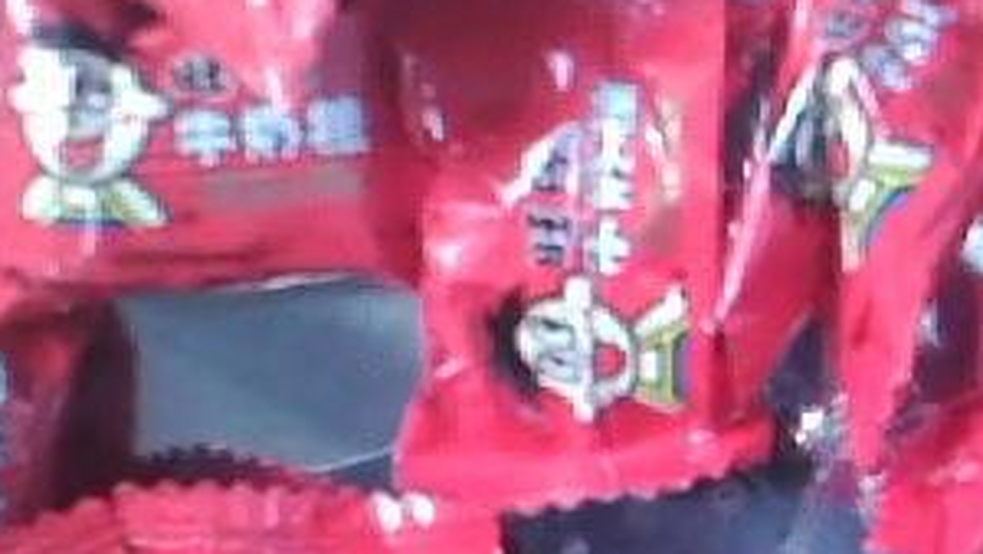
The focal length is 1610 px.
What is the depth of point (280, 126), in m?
0.121
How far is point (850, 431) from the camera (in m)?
0.123
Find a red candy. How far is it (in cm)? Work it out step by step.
Position in the image: (568, 73)
Edge pixels: (424, 244), (720, 213)
Span in pixels = sqrt((720 - 424)**2 + (244 - 213)**2) = 298 px
Real span ~ 2.3 cm
Depth = focal length * real span / span in pixels = 1610 * 2.3 / 298 = 12.4 cm
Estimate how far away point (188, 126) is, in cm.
11.9
